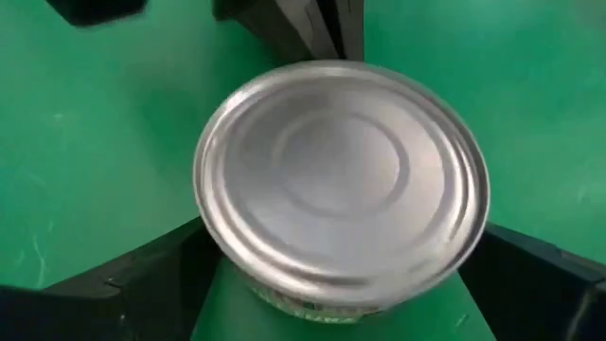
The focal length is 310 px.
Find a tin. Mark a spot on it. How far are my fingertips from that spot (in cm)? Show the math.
Where the fingertips would meet: at (334, 223), depth ≈ 10.9 cm
Tin: at (341, 181), depth ≈ 10.0 cm
Ahead = object depth - fingertip depth = 10.0 - 10.9 = -0.9 cm
Right of the fingertips ≈ 0.1 cm
Down from the fingertips ≈ -1.5 cm
Total distance = √(ahead² + right² + down²) = √((-0.9)² + 0.1² + (-1.5)²) = 1.8 cm
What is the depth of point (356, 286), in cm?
8.3
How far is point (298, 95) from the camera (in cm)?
9.8
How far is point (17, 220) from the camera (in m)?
0.118
